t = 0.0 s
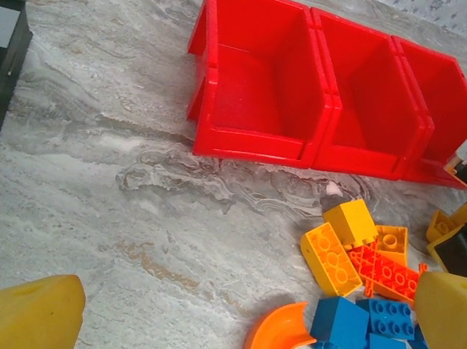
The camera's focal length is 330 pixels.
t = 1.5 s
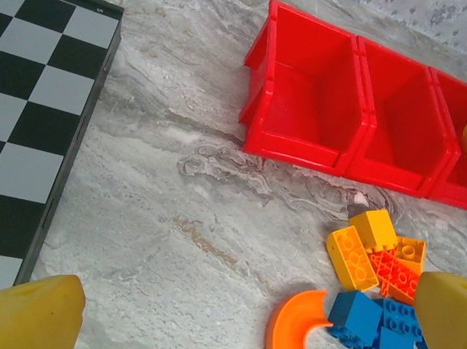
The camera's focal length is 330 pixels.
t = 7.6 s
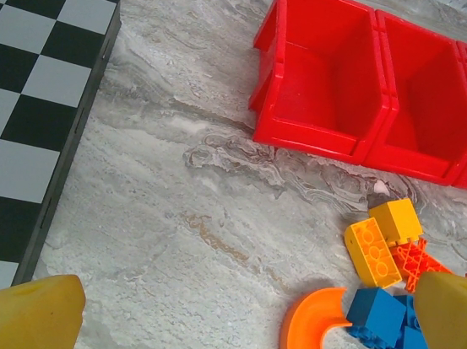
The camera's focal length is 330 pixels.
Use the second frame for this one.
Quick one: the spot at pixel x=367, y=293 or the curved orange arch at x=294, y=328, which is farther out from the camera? The spot at pixel x=367, y=293
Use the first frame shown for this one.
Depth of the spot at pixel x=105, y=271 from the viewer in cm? About 25.0 cm
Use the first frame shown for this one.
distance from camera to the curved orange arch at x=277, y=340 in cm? About 26.2 cm
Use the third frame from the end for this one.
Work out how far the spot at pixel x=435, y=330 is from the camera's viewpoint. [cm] About 8.4 cm
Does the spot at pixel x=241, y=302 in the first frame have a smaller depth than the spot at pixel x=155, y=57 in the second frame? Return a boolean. True
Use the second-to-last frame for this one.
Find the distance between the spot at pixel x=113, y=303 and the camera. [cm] About 26.6 cm
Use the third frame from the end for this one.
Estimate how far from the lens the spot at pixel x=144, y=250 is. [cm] About 26.7 cm
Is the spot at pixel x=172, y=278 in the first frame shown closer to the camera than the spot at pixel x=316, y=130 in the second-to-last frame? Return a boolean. True
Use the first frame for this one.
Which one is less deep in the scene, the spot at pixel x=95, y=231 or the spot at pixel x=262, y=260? The spot at pixel x=95, y=231
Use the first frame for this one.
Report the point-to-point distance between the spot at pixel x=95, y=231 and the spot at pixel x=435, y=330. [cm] About 23.7 cm
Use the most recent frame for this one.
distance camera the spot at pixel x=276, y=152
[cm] About 35.0 cm
